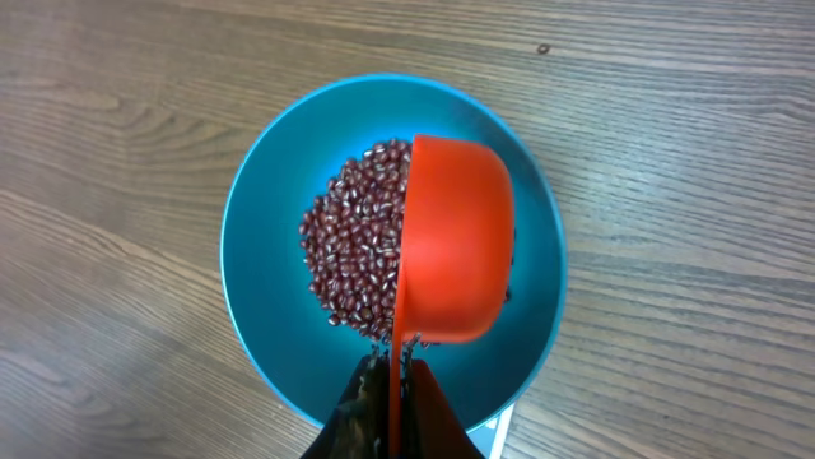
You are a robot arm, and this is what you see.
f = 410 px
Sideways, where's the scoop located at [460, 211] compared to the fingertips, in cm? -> 1.4 cm right.
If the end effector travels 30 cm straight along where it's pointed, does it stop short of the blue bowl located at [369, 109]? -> Nope.
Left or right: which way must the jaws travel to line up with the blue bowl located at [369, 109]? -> Left.
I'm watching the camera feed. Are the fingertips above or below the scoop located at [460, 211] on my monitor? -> Below.
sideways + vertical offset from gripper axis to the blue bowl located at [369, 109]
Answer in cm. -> 1.8 cm left / 3.9 cm up.
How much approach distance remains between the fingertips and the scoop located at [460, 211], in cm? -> 2.3 cm.
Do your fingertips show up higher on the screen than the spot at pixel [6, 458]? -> Yep.
